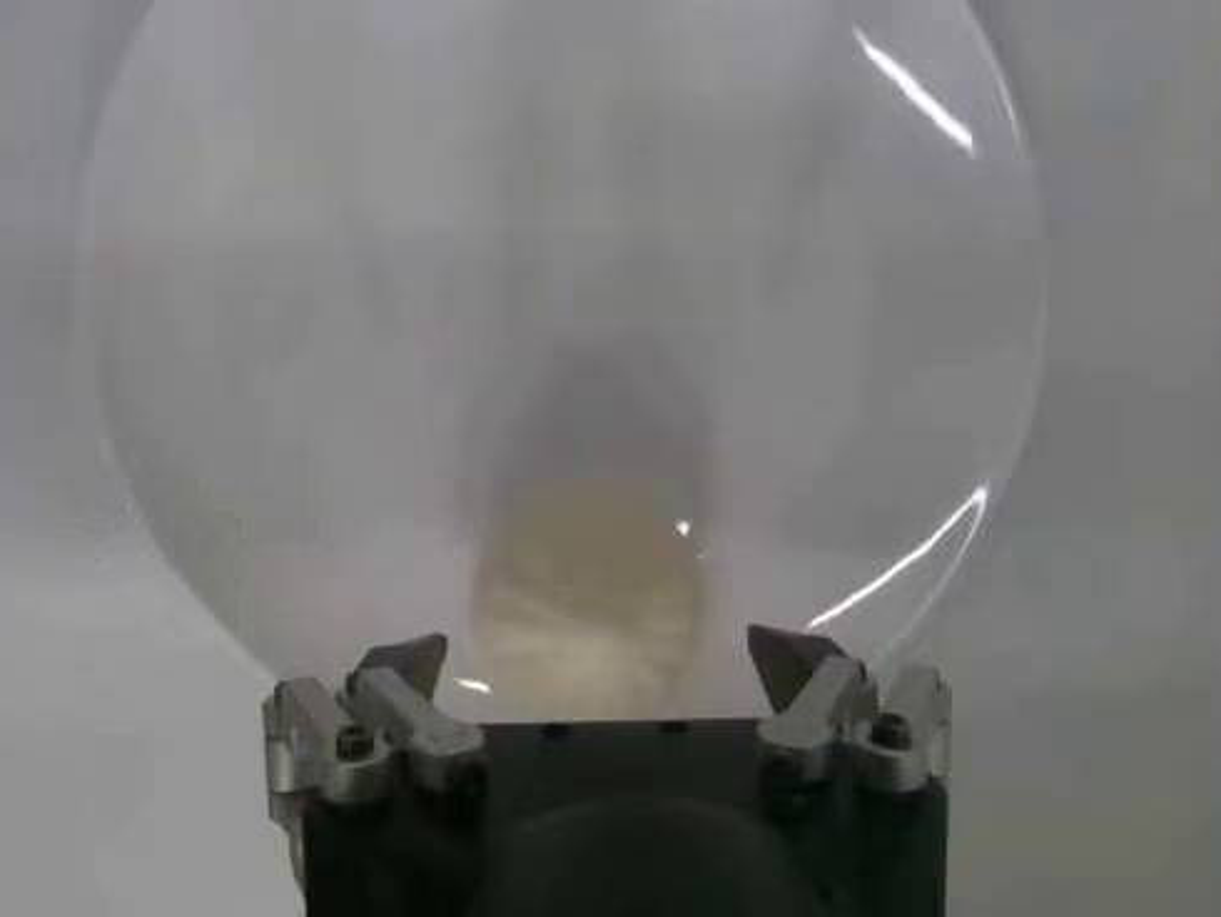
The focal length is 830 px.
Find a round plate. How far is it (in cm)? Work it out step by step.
Location: (564, 277)
Endpoints: (93, 360), (1037, 360)
Apparent size = 1037 − 93 = 944 px
True size ≈ 31.4 cm
Depth = focal length × true size / apparent size = 830 × 31.4 / 944 = 27.6 cm
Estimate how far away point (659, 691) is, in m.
0.305
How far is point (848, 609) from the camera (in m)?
0.309
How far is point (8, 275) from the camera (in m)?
0.269
